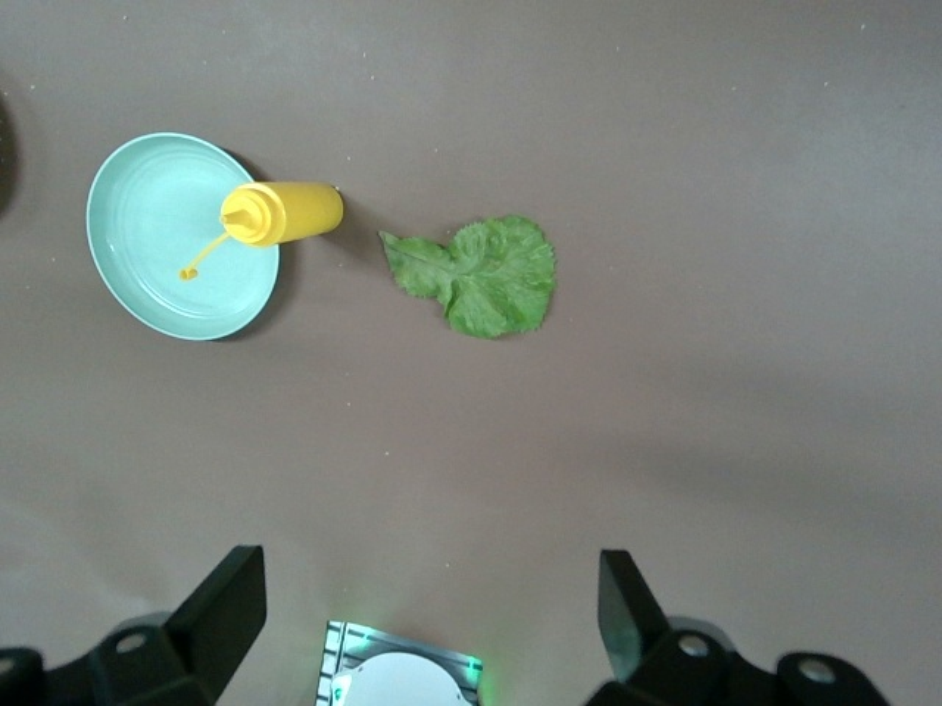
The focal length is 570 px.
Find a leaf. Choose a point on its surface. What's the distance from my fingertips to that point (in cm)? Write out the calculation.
Where the fingertips would meet: pixel (437, 562), depth ≈ 16.4 cm
Leaf: pixel (492, 280), depth ≈ 53.6 cm
Forward = object depth - fingertip depth = 53.6 - 16.4 = 37.2 cm
Right of the fingertips ≈ 2.7 cm
Down from the fingertips ≈ -13.1 cm
Distance = sqrt(forward^2 + right^2 + down^2) = sqrt(37.2^2 + 2.7^2 + (-13.1)^2) = 39.5 cm
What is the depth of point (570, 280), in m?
0.54
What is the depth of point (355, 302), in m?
0.57
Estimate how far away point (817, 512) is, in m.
0.57
